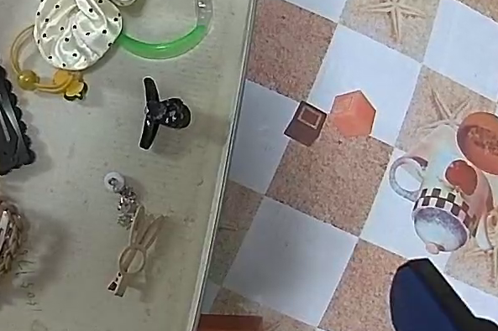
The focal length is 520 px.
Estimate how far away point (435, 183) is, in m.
0.31
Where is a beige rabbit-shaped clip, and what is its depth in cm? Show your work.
Location: (145, 225)
Endpoints: (121, 295), (149, 214)
Apparent span = sqrt((149 - 121)^2 + (295 - 214)^2) = 86 px
True span ≈ 5.2 cm
Depth = focal length * true span / apparent span = 520 * 5.2 / 86 = 31.4 cm
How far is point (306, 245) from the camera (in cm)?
30.8
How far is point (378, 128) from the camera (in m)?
0.32
